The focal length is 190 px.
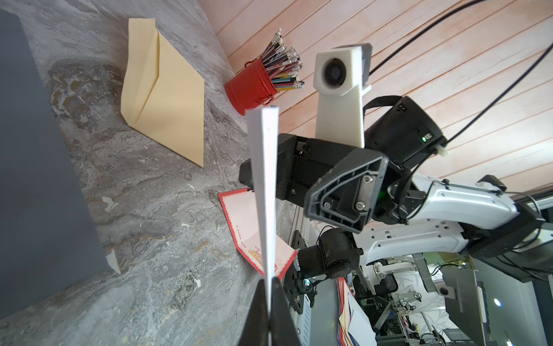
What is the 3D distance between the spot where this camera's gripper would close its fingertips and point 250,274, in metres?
0.24

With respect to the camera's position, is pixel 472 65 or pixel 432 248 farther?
pixel 472 65

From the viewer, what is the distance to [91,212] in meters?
0.16

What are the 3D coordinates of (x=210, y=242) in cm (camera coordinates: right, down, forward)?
(-8.3, 8.3, 26.1)

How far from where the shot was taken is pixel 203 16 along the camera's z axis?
1.820ft

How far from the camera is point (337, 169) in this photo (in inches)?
5.50

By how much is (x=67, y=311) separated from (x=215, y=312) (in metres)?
0.14

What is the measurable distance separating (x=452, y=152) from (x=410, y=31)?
0.36 m

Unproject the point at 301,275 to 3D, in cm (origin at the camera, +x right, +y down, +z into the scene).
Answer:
(6.8, 20.8, 43.6)

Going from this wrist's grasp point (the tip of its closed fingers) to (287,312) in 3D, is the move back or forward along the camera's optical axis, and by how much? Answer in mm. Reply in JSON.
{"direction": "back", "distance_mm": 24}

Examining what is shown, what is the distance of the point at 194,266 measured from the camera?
0.23 m

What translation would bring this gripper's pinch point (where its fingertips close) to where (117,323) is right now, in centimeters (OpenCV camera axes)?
(-12.0, 5.6, 5.5)

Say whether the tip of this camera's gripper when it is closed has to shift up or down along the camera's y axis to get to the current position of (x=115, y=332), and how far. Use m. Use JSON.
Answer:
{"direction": "down", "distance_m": 0.061}

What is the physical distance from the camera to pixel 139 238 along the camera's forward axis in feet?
0.61

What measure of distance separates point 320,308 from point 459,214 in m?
0.36

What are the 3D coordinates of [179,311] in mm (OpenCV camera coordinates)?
(-92, 126, 193)

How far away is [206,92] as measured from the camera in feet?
1.32

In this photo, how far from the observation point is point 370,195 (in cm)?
14.9

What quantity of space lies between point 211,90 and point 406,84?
557 millimetres

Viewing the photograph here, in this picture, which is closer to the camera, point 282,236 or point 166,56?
point 166,56

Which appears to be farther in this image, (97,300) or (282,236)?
(282,236)

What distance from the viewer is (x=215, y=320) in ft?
0.73

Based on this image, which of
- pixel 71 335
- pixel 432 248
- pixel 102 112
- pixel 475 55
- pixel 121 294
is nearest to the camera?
pixel 71 335

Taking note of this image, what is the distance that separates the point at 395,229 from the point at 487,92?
50.1 cm

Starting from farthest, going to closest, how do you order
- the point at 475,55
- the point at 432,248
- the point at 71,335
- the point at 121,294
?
1. the point at 475,55
2. the point at 432,248
3. the point at 121,294
4. the point at 71,335

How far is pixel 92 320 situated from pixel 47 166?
4.43 inches

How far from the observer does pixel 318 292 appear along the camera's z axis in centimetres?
52.4
